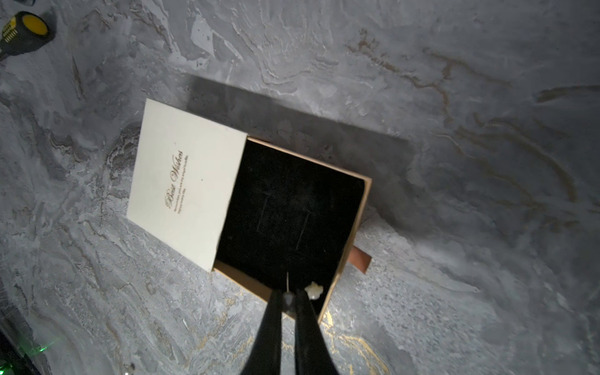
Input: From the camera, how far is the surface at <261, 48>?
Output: Around 15.7 centimetres
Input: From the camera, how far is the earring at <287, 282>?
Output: Around 13.1 centimetres
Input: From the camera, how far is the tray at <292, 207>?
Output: Around 13.3 centimetres
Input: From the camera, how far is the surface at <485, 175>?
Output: Around 11.5 centimetres
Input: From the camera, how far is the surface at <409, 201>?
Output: Around 12.8 centimetres
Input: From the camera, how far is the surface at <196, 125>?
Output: Around 13.8 centimetres
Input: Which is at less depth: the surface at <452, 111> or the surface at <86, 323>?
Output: The surface at <452, 111>
